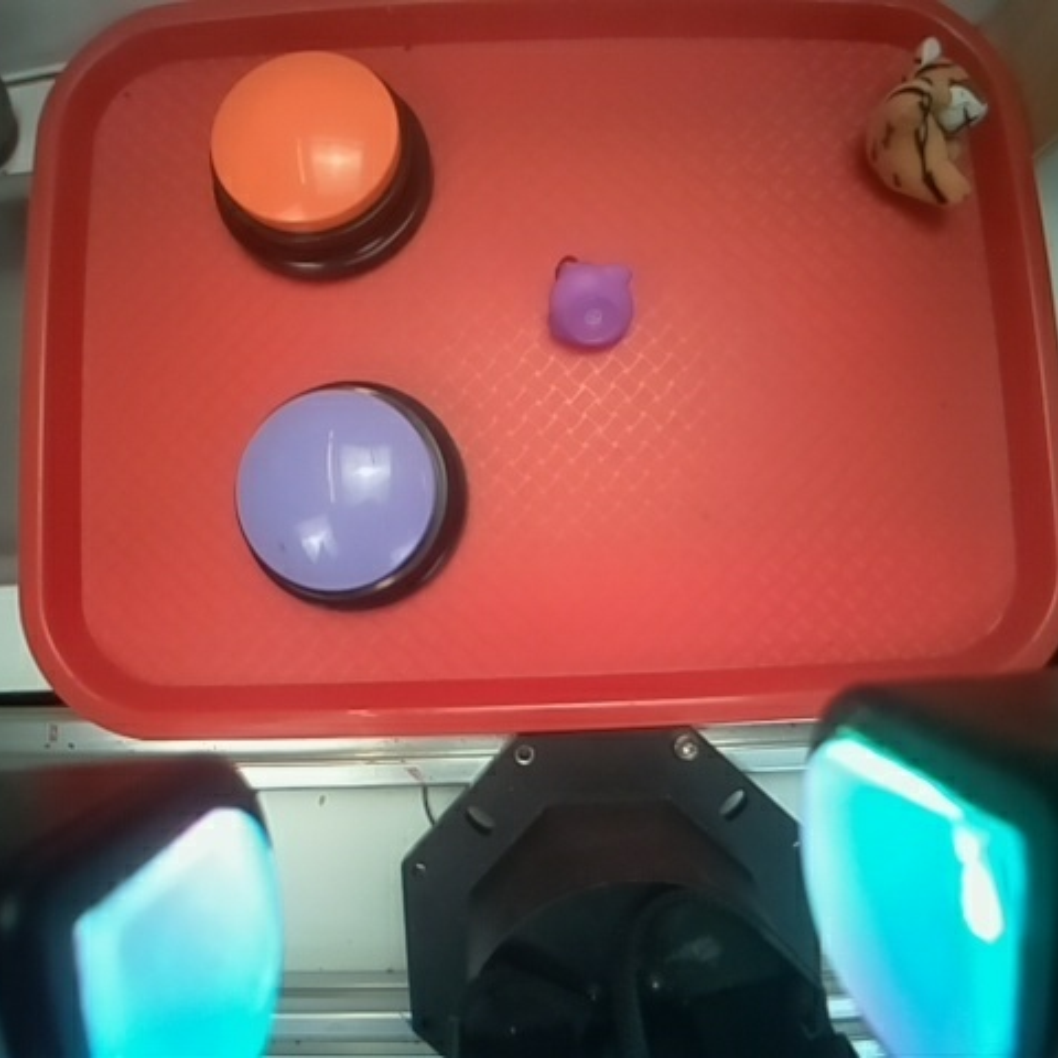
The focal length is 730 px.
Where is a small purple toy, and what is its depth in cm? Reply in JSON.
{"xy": [591, 303], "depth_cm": 26.5}
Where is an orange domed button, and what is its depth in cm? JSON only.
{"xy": [307, 142], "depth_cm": 25.6}
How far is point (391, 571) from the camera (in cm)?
25.3
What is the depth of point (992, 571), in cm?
28.7
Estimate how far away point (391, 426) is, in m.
0.254
